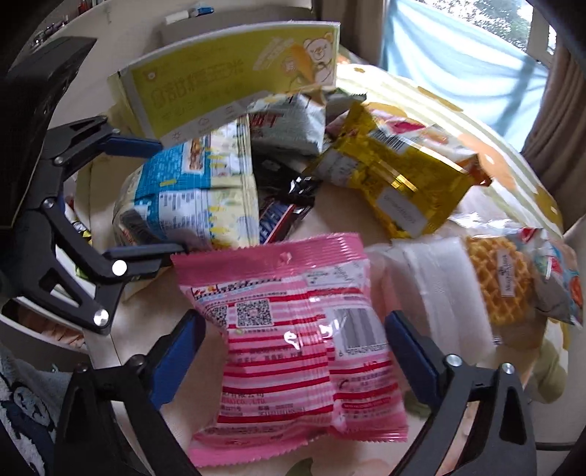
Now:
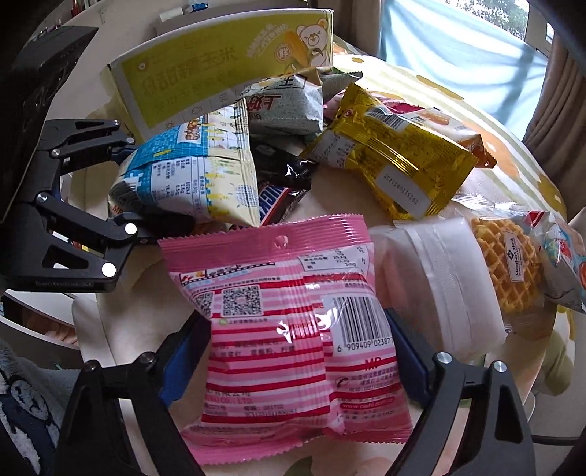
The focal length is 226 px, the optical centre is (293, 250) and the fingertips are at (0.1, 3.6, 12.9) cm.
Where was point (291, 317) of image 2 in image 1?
[298, 327]
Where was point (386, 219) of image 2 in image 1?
[385, 237]
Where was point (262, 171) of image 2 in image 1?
[267, 187]
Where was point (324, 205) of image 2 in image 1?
[327, 221]
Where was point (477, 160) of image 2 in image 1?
[473, 181]
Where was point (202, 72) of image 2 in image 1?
[209, 84]
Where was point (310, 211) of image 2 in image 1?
[313, 227]
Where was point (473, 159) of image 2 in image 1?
[469, 181]
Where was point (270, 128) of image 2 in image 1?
[272, 146]
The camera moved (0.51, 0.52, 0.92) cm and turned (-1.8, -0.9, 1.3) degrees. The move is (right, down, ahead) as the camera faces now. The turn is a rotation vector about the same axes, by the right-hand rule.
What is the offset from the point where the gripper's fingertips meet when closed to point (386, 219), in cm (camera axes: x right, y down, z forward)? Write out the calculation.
In image 1: (385, 237)
Lens distortion: small
With the camera's turn undone = (385, 237) rotated by (1.8, 0.9, -1.3) degrees = (389, 228)
Disparity in y = 228 − 219 = 9 px, too small to triangulate
Estimated depth ≈ 15.2 cm
Right of the camera ≈ 6.7 cm
Down from the camera ≈ -2.2 cm
Offset = (right, down, depth) − fingertips = (6.7, -2.2, 15.2) − (0.1, 3.6, 12.9) = (6.6, -5.8, 2.3) cm
Between the fingers? no
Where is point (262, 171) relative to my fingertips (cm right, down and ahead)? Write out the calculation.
In image 1: (267, 187)
Lens distortion: small
With the camera's turn undone = (267, 187) rotated by (1.8, 0.9, -1.3) degrees = (269, 180)
Disparity in y = 180 − 171 = 9 px, too small to triangulate
Estimated depth ≈ 16.8 cm
Right of the camera ≈ -2.4 cm
Down from the camera ≈ -6.2 cm
Offset = (right, down, depth) − fingertips = (-2.4, -6.2, 16.8) − (0.1, 3.6, 12.9) = (-2.5, -9.8, 3.9) cm
Between the fingers? no
